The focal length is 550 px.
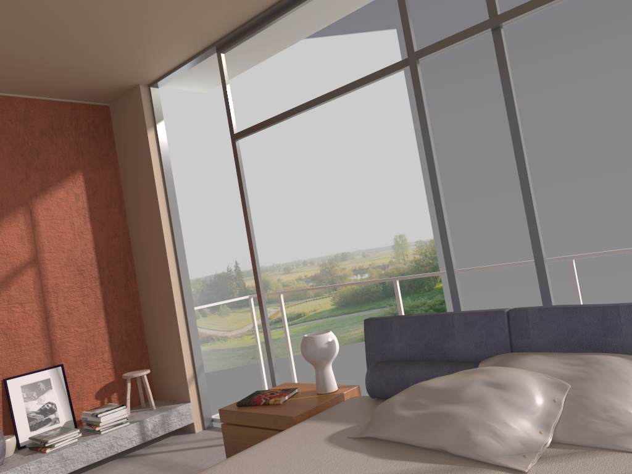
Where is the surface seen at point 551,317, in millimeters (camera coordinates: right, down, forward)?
(1021, 349, 2373)

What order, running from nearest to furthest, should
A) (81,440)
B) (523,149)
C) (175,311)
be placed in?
(523,149) → (81,440) → (175,311)

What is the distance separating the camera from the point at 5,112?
4618 mm

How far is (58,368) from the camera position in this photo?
4.60 m

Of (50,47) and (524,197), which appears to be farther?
(50,47)

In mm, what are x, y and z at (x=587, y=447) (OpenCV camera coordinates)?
(900, 697, 1811)

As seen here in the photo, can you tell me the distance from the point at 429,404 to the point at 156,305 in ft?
11.5

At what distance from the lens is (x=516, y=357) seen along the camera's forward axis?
2.29 meters

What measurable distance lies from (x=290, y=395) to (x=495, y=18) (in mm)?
2358

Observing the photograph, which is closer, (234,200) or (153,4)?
(153,4)

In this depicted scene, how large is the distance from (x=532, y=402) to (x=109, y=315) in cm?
406

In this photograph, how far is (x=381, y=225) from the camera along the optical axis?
74.2 ft

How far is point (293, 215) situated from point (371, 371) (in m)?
19.4

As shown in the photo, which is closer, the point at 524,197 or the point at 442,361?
the point at 442,361

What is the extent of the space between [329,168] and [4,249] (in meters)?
18.5

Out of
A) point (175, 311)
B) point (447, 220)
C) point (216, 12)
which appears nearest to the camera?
point (447, 220)

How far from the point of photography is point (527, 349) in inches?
95.7

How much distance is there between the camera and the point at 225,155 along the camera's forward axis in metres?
21.9

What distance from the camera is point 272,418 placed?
2895 millimetres

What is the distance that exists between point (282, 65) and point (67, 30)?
19553mm

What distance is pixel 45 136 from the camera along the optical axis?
4.83m

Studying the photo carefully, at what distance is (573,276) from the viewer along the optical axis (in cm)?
344

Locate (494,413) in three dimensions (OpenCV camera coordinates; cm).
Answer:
(63, 63, 194)
